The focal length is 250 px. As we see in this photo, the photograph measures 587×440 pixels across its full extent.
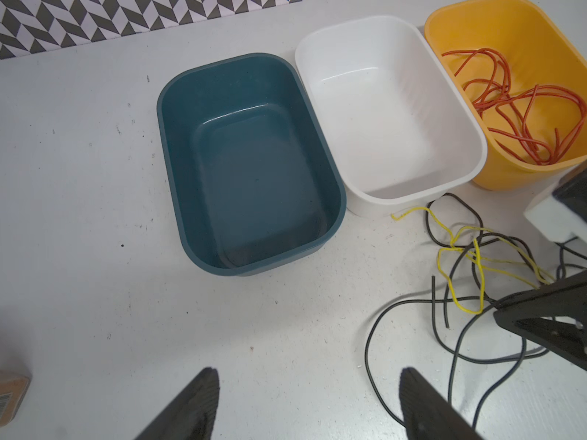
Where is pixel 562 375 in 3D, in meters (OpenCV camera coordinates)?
(0.286, 0.154, 0.238)

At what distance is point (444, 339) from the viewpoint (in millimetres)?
253

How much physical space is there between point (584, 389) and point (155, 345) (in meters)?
0.46

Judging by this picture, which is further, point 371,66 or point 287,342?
point 371,66

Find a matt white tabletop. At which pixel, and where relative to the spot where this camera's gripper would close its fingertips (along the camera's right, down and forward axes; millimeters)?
[77,228], offset (-271, -46, 227)

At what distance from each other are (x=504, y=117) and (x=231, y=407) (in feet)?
1.66

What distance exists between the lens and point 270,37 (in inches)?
17.71

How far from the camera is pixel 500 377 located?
0.782 ft

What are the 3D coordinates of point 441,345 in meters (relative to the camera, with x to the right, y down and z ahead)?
(0.159, 0.126, 0.249)

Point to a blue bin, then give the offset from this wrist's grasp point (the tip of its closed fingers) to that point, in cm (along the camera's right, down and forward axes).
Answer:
[183,160], offset (-13.5, -12.4, 22.1)

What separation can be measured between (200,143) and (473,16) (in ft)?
1.39

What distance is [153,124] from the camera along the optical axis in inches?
14.98

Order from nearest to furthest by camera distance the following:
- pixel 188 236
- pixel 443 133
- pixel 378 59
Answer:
pixel 188 236 → pixel 443 133 → pixel 378 59

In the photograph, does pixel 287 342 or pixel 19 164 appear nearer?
pixel 287 342

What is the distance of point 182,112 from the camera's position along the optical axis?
1.090 feet

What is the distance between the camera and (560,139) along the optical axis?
1.076 ft

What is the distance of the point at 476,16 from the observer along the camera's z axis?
366mm

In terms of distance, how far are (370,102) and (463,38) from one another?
16.8 centimetres

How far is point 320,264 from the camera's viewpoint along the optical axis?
11.43 inches
